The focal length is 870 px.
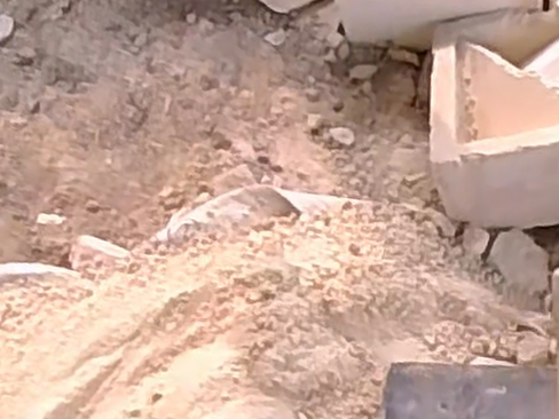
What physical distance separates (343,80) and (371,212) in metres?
0.178

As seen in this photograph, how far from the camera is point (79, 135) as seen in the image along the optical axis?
90.9 centimetres

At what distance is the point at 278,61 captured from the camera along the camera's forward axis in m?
0.917

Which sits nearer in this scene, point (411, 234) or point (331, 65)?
point (411, 234)

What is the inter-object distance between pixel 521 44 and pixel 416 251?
0.230m

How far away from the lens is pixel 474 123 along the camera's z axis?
782 mm

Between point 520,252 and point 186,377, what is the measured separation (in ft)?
0.984

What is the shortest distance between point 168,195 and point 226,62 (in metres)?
0.168

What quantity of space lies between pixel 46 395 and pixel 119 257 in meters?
0.152

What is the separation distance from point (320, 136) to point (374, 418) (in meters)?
0.307

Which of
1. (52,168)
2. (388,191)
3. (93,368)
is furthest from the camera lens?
(52,168)

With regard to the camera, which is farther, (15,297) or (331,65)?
(331,65)

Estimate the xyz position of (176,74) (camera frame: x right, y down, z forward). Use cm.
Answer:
(-10.5, -13.9, 92.8)

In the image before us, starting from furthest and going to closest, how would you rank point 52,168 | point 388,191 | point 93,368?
point 52,168 → point 388,191 → point 93,368

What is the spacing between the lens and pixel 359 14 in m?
0.868

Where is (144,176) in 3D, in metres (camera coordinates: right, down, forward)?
(-0.130, -0.031, 0.870)

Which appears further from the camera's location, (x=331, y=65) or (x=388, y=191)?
(x=331, y=65)

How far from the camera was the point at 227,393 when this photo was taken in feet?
2.124

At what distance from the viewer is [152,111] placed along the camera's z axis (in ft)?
2.972

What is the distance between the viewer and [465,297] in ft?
2.298

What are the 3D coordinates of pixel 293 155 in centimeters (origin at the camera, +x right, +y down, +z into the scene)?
(1.4, -5.2, 83.8)

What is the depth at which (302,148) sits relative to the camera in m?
0.842

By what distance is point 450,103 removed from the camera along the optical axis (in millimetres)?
761
